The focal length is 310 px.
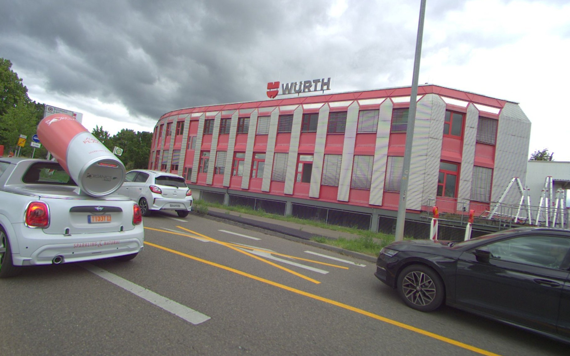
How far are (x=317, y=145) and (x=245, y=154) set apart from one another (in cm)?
657

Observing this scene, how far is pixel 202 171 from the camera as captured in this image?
2835 cm

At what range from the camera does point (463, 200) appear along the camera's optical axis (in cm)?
1715

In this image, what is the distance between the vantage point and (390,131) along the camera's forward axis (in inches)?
722

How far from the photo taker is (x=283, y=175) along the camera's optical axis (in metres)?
22.5

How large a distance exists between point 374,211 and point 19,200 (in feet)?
56.4

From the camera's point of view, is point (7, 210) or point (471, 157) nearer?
point (7, 210)

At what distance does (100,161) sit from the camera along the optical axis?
156 inches

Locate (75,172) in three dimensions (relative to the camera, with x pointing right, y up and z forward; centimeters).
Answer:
(-267, 7, 394)

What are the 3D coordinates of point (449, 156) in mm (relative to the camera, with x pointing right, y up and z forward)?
(9244, 1182, 17188)

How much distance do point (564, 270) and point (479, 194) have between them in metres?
15.5

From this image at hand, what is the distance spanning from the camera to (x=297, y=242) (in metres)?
9.00

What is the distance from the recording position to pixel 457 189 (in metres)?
17.3

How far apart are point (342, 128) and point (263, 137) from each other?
673 cm

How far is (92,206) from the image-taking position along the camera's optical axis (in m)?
4.07

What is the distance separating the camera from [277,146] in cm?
2323

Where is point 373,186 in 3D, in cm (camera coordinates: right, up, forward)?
(532, -49, 1846)

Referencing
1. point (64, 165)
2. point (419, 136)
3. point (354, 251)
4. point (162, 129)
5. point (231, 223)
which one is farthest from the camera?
point (162, 129)

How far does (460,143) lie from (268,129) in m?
13.2

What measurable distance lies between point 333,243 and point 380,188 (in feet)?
33.5

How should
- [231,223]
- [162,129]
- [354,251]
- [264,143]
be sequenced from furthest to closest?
1. [162,129]
2. [264,143]
3. [231,223]
4. [354,251]

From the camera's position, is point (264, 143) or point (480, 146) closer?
point (480, 146)

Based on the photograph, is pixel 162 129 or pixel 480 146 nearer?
pixel 480 146
